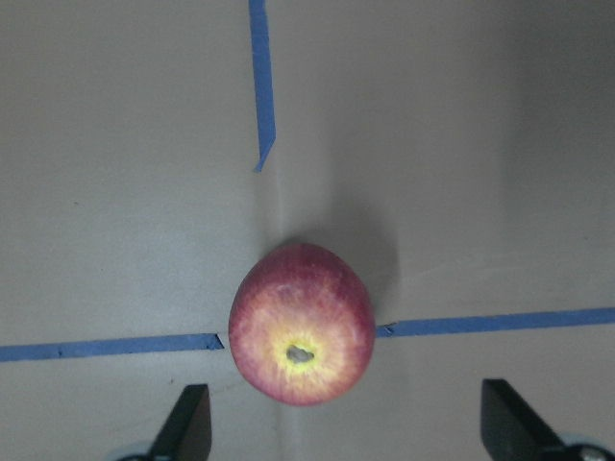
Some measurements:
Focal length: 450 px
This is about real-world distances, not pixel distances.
[request] How long would a straight line from the spot at (x=230, y=76) to the spot at (x=433, y=307) be?
[reply] 17.1 cm
[request] How far do you reckon the spot at (x=129, y=64) is from the spot at (x=449, y=107)?
[reply] 17.3 cm
[request] Please tell me the depth of the spot at (x=272, y=135) as seen from the camera.
[reply] 24.2 cm
[request] Distance from camera to the spot at (x=449, y=107): does it exceed 10 cm? Yes or no?
[reply] yes
[request] Is the spot at (x=433, y=307) in excess of 46 cm from the lens? Yes or no?
[reply] no
